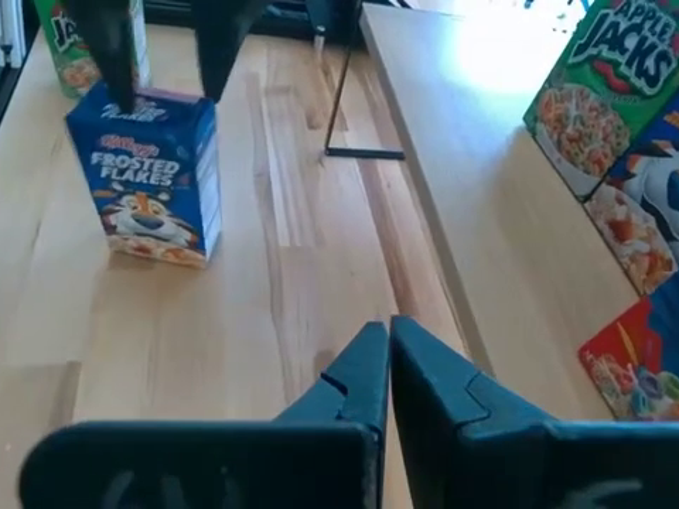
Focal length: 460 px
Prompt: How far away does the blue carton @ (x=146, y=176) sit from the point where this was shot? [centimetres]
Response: ~28.0 centimetres

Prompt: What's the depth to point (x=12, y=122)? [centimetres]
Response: ~40.3 centimetres

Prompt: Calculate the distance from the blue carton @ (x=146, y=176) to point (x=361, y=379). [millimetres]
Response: ~251 millimetres

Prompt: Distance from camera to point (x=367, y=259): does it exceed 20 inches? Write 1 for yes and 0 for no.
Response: 0

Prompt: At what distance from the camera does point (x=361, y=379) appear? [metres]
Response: ~0.071 metres

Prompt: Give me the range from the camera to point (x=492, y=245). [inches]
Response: ~8.5 inches

